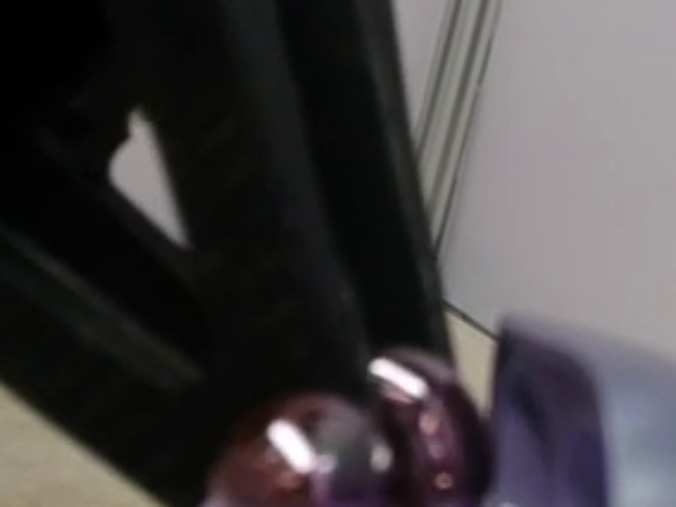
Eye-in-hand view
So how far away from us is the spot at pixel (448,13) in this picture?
About 97.2 cm
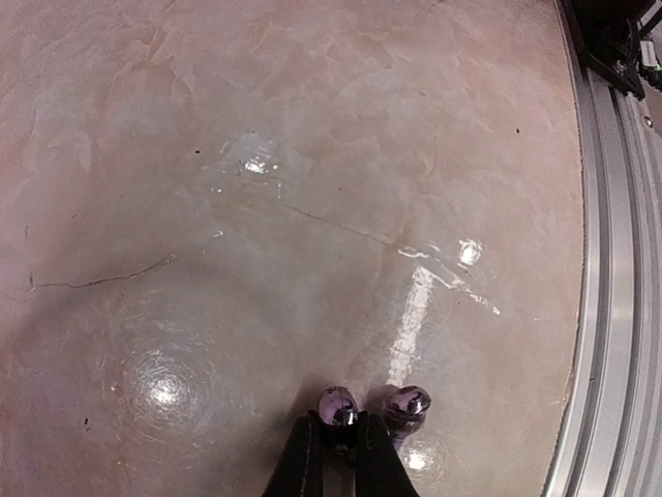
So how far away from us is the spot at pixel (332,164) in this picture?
About 12.8 cm
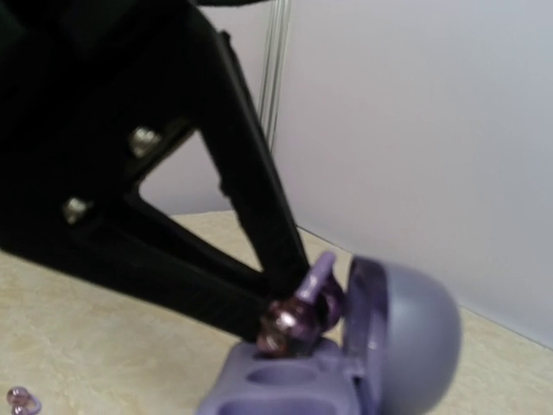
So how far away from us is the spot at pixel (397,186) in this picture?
About 73.0 cm
